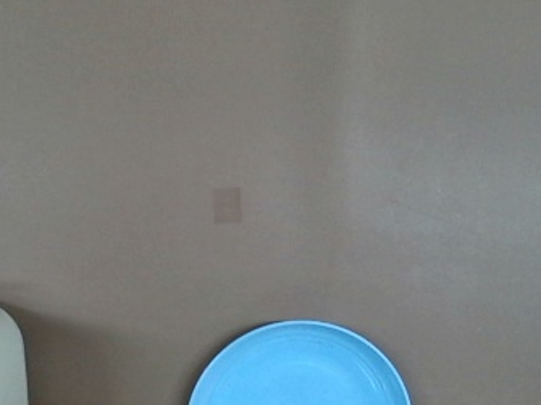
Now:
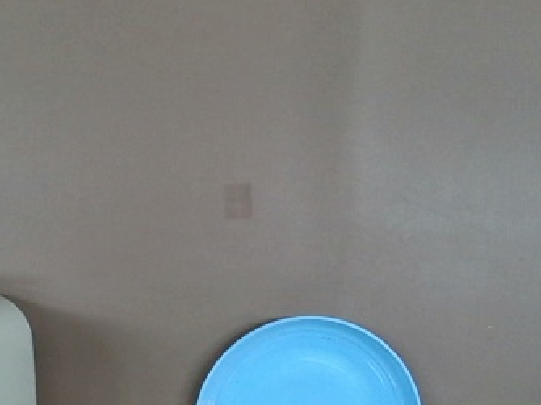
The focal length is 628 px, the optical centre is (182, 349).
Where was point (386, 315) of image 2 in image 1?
[377, 318]
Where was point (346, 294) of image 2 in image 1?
[336, 297]
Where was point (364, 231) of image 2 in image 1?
[354, 234]
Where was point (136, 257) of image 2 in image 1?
[126, 262]
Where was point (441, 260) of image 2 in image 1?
[431, 262]
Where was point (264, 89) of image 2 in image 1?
[252, 92]
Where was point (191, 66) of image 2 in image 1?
[178, 70]
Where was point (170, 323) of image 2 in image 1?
[161, 328]
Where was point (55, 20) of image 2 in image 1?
[41, 24]
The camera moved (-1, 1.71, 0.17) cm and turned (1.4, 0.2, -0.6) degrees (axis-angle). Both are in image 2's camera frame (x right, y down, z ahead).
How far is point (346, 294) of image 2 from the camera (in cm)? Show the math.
In image 1: (336, 297)
Lens distortion: small
Corrected for the turn = (336, 297) rotated by (-1.4, -0.2, 0.6) degrees = (334, 314)
Parallax in y = 314 - 294 = 20 px
Pixels from centre = 314 - 349 = -35 px
Depth = (focal length × move down - pixels from centre × move ahead) / parallax = (628 × 1.71 - (-35) × 0.17) / 20 = (1073.88 - (-5.95)) / 20 = 1079.83 / 20 = 54.0 cm
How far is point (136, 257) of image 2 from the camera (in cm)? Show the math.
In image 1: (126, 262)
Lens distortion: small
Corrected for the turn = (126, 262) rotated by (-1.4, -0.2, 0.6) degrees = (125, 277)
Parallax in y = 277 - 257 = 20 px
Pixels from centre = 277 - 349 = -72 px
Depth = (focal length × move down - pixels from centre × move ahead) / parallax = (628 × 1.71 - (-72) × 0.17) / 20 = (1073.88 - (-12.24)) / 20 = 1086.12 / 20 = 54.3 cm
